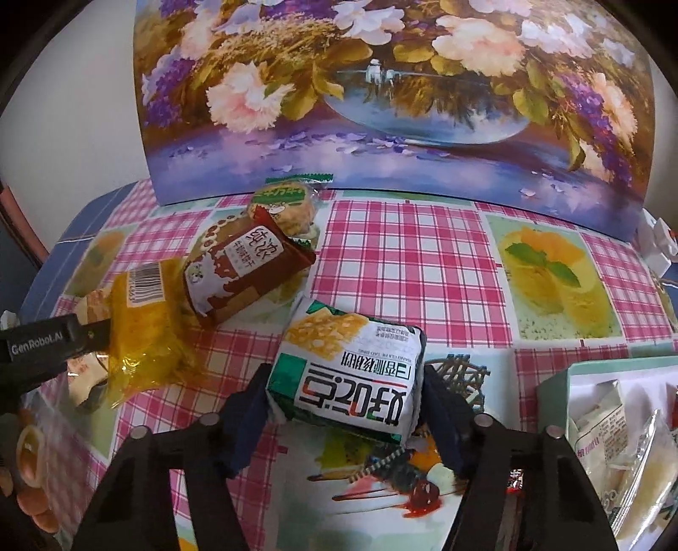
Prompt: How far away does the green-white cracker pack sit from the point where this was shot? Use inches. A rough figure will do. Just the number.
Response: 4

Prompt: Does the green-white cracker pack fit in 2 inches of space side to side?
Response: No.

